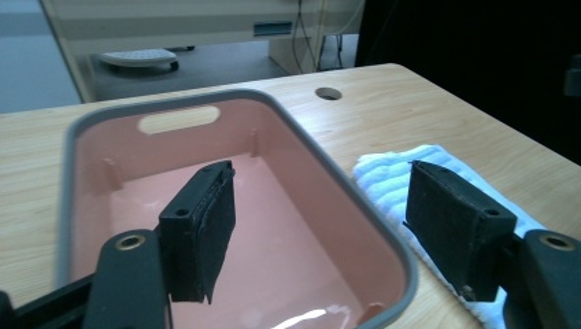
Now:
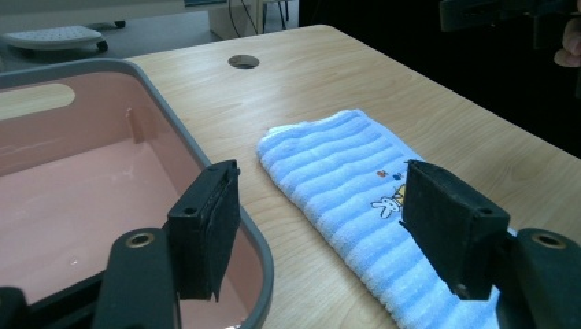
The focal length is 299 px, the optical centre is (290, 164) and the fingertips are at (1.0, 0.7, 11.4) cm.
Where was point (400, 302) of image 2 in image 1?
[495, 314]
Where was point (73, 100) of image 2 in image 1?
[215, 120]
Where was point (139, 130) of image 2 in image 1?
[257, 147]
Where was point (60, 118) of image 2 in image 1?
[204, 133]
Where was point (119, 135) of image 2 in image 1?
[240, 149]
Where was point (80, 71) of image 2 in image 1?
[227, 98]
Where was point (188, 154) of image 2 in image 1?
[324, 171]
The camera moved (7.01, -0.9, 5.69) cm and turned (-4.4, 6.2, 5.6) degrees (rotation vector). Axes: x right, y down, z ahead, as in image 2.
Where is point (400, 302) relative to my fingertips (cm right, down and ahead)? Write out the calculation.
Same point in image 1: (495, 314)
Lens distortion: small
Without the rotation = (495, 314) rotated by (4.4, -6.2, -5.6) degrees = (456, 261)
Disparity in x = 456 - 400 = 56 px
Pixels from centre = 456 - 290 = 166 px
Depth = (focal length * move right - pixels from centre * move ahead) / disparity = (299 * 7.01 - 166 * 5.69) / 56 = (2095.99 - 944.54) / 56 = 1151.45 / 56 = 20.6 cm
Right of the camera ≈ 7.7 cm
Down from the camera ≈ 9.7 cm
From the fingertips = (right, down, depth) - fingertips = (7.7, 9.7, 20.6) - (1.0, 0.7, 11.4) = (6.7, 9.0, 9.2) cm
Would closing now pinch that exact spot? no
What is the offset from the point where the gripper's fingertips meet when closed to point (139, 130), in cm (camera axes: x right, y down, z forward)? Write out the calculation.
Same point in image 1: (257, 147)
Lens distortion: small
Without the rotation = (257, 147) rotated by (4.4, -6.2, -5.6) degrees = (221, 128)
Disparity in x = 221 - 139 = 82 px
Pixels from centre = 221 - 290 = -69 px
Depth = (focal length * move right - pixels from centre * move ahead) / disparity = (299 * 7.01 - (-69) * 5.69) / 82 = (2095.99 - (-392.61)) / 82 = 2488.6 / 82 = 30.3 cm
Right of the camera ≈ -15.5 cm
Down from the camera ≈ -3.5 cm
From the fingertips = (right, down, depth) - fingertips = (-15.5, -3.5, 30.3) - (1.0, 0.7, 11.4) = (-16.5, -4.2, 18.9) cm
Would closing now pinch that exact spot? no
